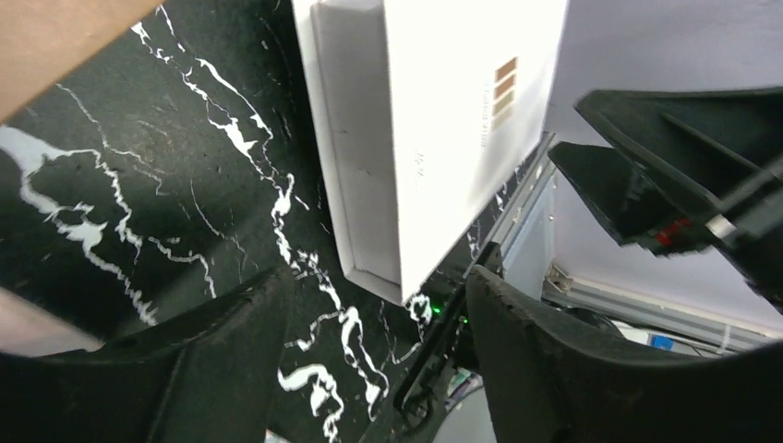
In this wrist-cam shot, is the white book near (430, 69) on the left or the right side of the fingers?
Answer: Compared with the jaws, the white book is off to the right.
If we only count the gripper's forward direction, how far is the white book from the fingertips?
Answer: Only counting the approach direction, the white book is forward of the fingertip plane by 2.8 inches.
